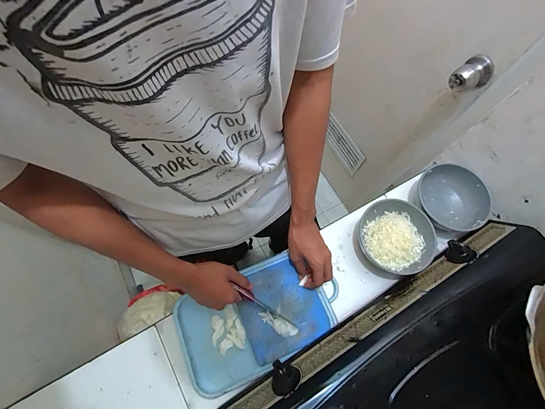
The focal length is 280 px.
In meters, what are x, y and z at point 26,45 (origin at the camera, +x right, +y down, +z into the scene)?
(-0.155, -0.100, 0.174)

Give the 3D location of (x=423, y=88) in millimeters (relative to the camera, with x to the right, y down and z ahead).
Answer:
(426, -326, 776)

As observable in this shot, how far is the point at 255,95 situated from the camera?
29.0 centimetres

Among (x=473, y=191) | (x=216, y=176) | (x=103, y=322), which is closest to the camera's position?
(x=216, y=176)

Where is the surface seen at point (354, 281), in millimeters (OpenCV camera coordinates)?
(182, 173, 617)

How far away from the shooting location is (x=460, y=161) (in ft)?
2.15

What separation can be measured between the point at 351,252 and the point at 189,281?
36.8cm

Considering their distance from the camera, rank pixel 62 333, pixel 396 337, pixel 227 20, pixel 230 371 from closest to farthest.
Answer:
1. pixel 227 20
2. pixel 396 337
3. pixel 230 371
4. pixel 62 333

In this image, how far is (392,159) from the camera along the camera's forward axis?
3.363ft

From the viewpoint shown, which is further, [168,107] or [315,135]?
[315,135]

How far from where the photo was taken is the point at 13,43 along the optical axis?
0.565 ft

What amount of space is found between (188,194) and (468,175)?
2.109ft

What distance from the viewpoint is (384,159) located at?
1062mm

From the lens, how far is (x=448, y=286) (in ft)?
1.70

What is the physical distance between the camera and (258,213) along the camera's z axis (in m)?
0.50

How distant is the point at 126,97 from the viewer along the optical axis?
0.22 m

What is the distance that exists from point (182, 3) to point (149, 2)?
21 millimetres

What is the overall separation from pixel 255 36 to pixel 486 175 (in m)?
0.62

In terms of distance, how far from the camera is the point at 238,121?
310mm

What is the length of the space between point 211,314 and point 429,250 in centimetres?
48.2

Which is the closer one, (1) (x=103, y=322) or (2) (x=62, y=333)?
(2) (x=62, y=333)

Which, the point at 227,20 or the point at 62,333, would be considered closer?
the point at 227,20

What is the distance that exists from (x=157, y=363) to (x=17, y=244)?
0.62 m
